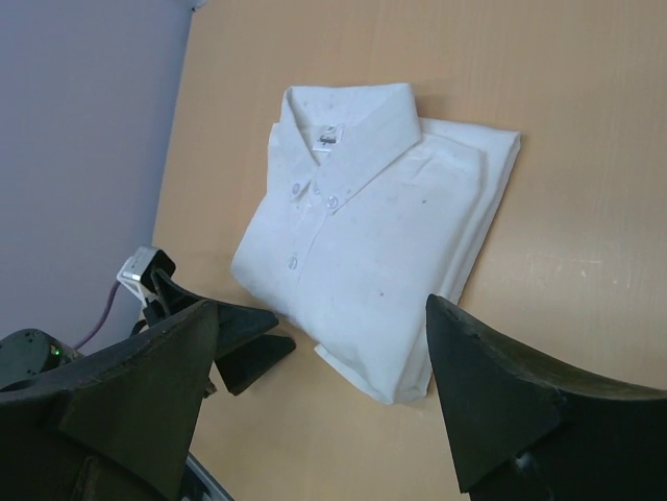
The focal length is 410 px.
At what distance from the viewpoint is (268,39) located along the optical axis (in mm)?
542

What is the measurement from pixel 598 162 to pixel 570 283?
7.1 cm

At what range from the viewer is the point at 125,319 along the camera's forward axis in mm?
783

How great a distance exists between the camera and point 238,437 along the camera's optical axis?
0.464 metres

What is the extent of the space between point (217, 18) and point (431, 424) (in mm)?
698

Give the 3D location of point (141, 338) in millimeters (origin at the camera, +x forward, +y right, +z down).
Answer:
(104, -49, 22)

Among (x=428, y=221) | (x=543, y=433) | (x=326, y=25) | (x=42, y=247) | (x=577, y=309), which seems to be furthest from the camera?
(x=42, y=247)

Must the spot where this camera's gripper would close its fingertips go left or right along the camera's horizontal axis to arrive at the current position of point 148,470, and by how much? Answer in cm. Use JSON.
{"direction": "left", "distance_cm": 3.8}

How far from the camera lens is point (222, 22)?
2.182 feet

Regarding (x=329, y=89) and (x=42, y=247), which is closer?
(x=329, y=89)

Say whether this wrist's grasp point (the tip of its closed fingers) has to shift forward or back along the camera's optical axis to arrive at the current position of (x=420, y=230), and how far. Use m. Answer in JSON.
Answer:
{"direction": "forward", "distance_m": 0.135}

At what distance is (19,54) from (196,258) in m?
0.434

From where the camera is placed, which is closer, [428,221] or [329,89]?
[428,221]

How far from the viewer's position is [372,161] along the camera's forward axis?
322 mm

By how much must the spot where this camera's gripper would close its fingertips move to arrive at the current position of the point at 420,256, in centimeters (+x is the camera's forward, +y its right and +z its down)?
(13.2, 6.3, -1.7)

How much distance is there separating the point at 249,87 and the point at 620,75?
0.451m

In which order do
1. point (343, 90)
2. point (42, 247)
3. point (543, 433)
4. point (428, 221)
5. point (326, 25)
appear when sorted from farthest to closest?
1. point (42, 247)
2. point (326, 25)
3. point (343, 90)
4. point (428, 221)
5. point (543, 433)

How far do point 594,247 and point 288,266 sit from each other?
251mm

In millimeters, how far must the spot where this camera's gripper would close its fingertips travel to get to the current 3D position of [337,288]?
185

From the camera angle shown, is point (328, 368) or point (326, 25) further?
point (326, 25)

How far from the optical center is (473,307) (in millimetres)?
279

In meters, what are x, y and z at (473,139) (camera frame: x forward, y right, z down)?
(0.276, 0.093, -0.077)

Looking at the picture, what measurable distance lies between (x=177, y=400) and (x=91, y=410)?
0.040 metres

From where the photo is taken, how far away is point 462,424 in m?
0.108

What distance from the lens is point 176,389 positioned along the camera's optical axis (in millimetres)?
111

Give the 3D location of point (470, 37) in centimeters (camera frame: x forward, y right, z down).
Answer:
(31.1, 10.3, -16.5)

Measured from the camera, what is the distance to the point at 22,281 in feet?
2.216
